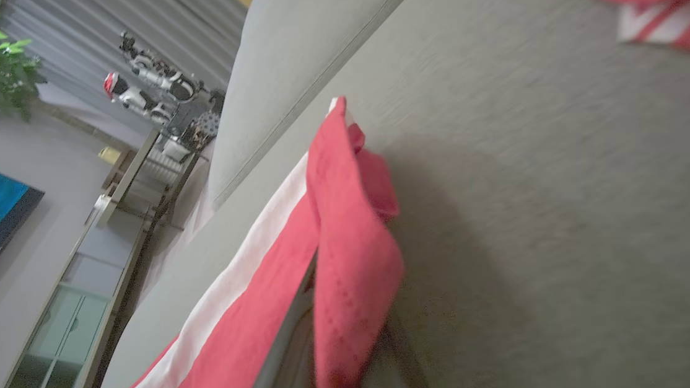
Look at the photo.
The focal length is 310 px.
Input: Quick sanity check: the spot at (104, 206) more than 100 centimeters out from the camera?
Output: yep
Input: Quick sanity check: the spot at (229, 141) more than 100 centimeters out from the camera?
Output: nope
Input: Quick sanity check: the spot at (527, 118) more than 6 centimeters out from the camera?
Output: yep
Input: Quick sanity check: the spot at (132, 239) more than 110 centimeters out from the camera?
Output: yep
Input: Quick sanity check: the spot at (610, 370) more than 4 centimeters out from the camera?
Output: yep
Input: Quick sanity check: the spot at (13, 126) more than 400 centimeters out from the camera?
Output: nope
